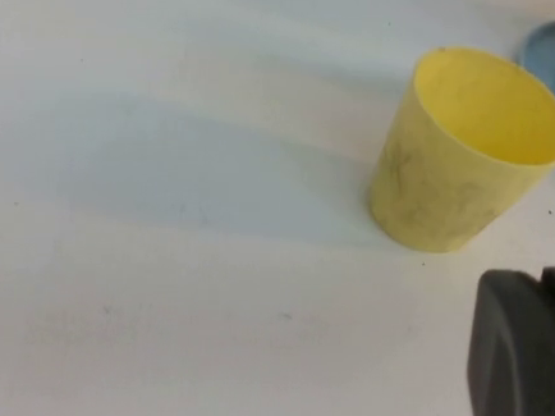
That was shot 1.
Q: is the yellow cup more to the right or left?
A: Right.
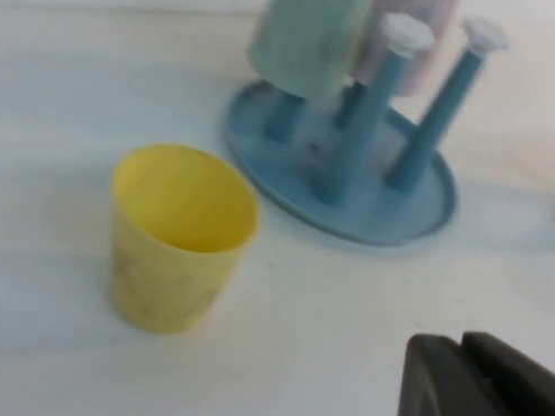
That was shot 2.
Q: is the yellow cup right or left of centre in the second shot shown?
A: Left.
